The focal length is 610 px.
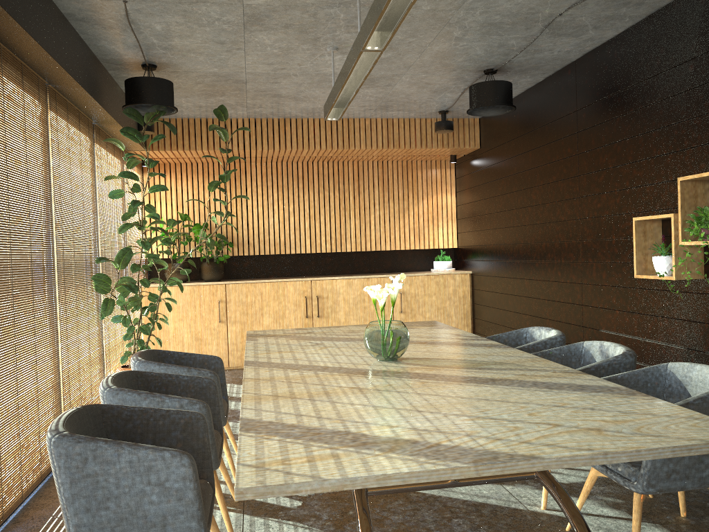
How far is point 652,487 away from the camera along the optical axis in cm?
290

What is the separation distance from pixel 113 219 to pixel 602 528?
5950mm

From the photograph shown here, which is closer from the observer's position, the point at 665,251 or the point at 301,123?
the point at 665,251

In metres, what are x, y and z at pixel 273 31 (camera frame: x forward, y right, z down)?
(5.15, -0.68, -1.96)

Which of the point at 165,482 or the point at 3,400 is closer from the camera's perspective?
the point at 165,482

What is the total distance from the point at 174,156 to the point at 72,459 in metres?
6.74

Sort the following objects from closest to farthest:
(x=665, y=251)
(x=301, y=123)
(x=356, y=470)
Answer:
1. (x=356, y=470)
2. (x=665, y=251)
3. (x=301, y=123)

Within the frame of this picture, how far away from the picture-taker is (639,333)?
211 inches

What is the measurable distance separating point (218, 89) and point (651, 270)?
15.7ft

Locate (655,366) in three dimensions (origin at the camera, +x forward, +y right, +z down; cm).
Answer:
(351, 172, 58)

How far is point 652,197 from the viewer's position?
202 inches

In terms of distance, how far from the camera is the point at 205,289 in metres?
8.79

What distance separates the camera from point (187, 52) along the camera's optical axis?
18.3ft

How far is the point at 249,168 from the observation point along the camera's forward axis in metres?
9.46

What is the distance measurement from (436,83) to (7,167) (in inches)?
178

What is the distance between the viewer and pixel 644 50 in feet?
16.9

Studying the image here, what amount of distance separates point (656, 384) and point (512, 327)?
14.8 feet

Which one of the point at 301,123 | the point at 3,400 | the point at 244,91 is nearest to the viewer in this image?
the point at 3,400

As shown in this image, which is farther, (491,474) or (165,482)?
(165,482)

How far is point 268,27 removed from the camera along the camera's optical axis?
199 inches

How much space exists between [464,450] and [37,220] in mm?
3839

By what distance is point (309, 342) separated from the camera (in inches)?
189

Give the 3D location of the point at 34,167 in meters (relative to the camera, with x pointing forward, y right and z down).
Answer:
(4.59, -2.39, -0.73)
